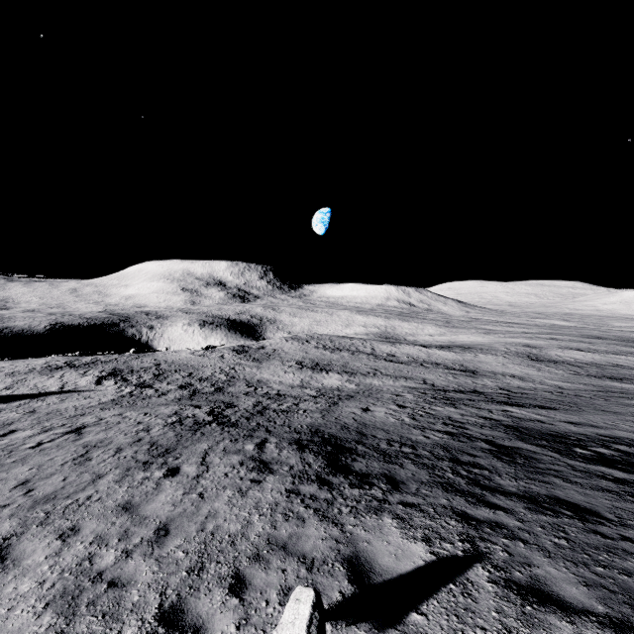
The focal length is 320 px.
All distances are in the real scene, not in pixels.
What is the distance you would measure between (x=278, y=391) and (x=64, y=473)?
19013 mm

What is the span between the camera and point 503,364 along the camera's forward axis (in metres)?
51.0

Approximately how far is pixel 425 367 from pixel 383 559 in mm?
42974

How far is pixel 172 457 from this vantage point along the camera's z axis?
1103 cm

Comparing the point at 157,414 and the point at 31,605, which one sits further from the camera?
the point at 157,414

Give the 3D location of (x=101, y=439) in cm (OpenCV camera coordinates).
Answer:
(-905, 514, 1332)

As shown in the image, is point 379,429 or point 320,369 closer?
point 379,429

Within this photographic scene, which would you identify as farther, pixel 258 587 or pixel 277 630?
pixel 258 587

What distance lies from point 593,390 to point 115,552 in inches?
1603

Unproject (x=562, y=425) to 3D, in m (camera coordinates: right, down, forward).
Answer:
(12.53, 5.54, 16.20)

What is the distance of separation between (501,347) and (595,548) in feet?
251

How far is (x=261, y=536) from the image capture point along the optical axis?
6.34 m

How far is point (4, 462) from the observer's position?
1084 centimetres

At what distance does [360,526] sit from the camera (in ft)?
21.8

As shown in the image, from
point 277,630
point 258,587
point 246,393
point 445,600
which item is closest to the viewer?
point 277,630

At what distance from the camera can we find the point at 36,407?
22.1 metres

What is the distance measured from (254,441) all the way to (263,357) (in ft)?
124

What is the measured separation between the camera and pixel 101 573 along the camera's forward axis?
5348 millimetres

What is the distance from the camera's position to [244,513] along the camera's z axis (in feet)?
23.7

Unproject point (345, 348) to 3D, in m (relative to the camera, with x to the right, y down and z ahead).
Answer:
(5.45, 6.02, 61.19)

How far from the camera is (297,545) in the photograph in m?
6.06

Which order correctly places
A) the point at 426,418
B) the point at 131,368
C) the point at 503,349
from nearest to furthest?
the point at 426,418, the point at 131,368, the point at 503,349

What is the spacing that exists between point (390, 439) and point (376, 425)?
2.40 meters
